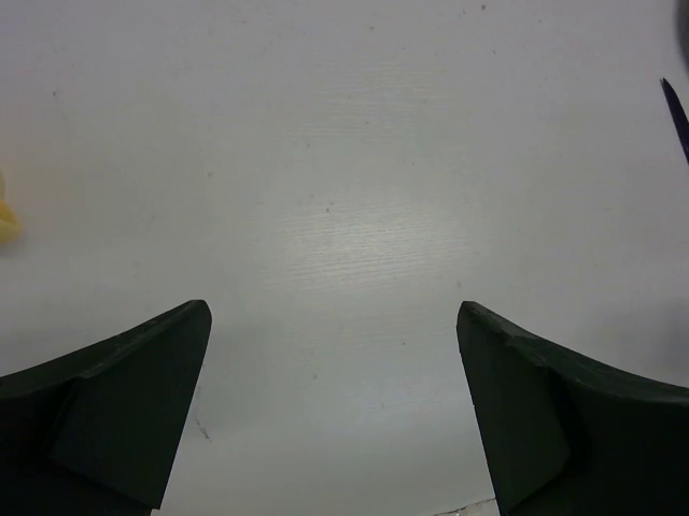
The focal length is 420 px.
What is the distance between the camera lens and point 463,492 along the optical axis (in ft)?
1.283

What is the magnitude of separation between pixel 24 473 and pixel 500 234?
1.323 ft

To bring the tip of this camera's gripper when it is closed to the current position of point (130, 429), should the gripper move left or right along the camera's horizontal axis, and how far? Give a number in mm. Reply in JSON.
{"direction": "left", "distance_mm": 45}

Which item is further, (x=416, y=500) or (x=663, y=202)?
(x=663, y=202)

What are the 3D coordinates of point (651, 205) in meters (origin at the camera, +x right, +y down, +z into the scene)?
(0.346, -0.066, 0.473)

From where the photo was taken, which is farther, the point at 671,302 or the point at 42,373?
the point at 671,302

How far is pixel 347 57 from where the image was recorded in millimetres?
372

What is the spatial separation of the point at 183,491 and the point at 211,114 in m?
0.298

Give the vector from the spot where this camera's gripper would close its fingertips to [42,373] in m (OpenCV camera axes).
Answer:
(-0.056, 0.006, -0.066)

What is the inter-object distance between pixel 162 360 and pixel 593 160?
48.2 centimetres

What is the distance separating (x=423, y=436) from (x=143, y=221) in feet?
0.988

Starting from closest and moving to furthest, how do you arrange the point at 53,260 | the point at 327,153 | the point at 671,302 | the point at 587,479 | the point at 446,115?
the point at 587,479, the point at 53,260, the point at 327,153, the point at 446,115, the point at 671,302

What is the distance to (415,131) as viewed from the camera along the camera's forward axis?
15.23 inches

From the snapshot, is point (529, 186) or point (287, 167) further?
point (529, 186)

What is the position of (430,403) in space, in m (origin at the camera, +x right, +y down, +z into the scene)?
(0.076, 0.129, 0.385)

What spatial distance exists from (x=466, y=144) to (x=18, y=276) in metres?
0.385

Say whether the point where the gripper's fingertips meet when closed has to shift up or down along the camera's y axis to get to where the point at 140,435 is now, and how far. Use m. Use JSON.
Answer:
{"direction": "down", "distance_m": 0.026}

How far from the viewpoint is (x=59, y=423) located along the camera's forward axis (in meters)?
0.074

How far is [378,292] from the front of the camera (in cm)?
37.3

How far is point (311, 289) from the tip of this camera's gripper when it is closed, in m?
0.208

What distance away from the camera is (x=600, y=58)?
46.0cm

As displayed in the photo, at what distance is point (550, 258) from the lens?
428 millimetres

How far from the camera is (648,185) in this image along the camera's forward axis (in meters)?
0.472

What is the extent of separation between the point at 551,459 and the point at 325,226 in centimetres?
29.3

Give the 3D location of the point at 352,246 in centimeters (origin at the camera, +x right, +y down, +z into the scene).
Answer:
(0.4, -1.5, 36.6)

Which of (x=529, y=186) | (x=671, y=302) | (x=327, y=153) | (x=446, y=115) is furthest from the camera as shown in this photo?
(x=671, y=302)

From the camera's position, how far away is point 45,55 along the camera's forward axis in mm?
307
